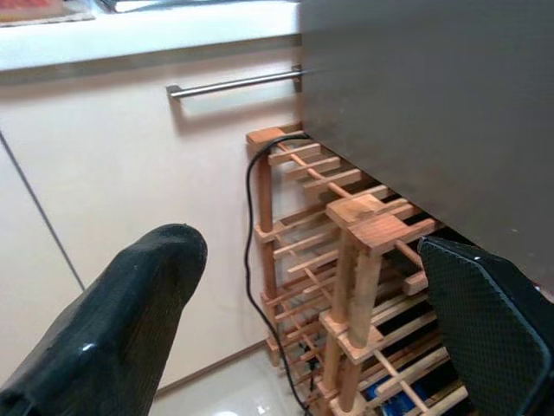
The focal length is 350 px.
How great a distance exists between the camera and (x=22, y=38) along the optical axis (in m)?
0.334

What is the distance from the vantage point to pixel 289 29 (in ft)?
1.446

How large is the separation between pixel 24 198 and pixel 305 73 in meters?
0.378

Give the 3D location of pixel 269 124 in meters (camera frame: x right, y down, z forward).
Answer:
(-0.018, -0.122, 0.508)

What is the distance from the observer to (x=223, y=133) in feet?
1.585

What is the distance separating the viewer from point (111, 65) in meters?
0.379

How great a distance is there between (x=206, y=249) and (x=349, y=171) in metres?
0.388

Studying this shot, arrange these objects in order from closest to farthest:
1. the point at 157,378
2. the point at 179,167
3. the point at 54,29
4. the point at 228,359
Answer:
the point at 157,378 < the point at 54,29 < the point at 179,167 < the point at 228,359

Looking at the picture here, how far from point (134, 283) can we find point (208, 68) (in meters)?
0.410

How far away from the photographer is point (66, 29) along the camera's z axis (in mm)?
345

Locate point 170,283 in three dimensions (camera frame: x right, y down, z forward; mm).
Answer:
(-25, 17, 79)

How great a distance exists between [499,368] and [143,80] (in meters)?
0.429

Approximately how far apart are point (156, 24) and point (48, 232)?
29.4 cm

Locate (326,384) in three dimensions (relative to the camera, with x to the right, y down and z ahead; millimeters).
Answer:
(74, 292, 578)

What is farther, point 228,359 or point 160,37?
point 228,359

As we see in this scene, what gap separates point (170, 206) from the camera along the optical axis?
1.664 feet

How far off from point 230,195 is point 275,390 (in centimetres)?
50.5

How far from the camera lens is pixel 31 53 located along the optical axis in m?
0.343

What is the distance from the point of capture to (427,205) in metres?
0.341

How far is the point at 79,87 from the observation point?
376 mm

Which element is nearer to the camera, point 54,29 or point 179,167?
point 54,29

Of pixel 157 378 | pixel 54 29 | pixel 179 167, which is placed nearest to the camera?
pixel 157 378

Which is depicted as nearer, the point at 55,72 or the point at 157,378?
the point at 157,378
